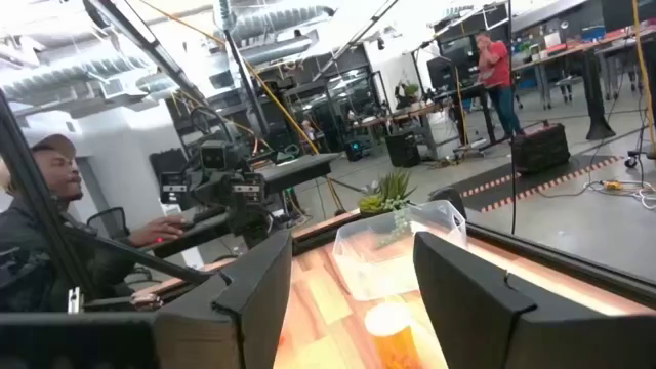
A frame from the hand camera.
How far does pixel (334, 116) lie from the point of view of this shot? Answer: 5.30 meters
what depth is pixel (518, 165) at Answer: 3.16 meters
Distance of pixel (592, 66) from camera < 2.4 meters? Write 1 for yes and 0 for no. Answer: 0
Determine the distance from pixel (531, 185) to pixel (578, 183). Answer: 0.35 meters
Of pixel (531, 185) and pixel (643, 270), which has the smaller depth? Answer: pixel (643, 270)
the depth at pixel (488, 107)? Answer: 4.48 meters
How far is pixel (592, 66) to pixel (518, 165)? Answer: 1.48 meters
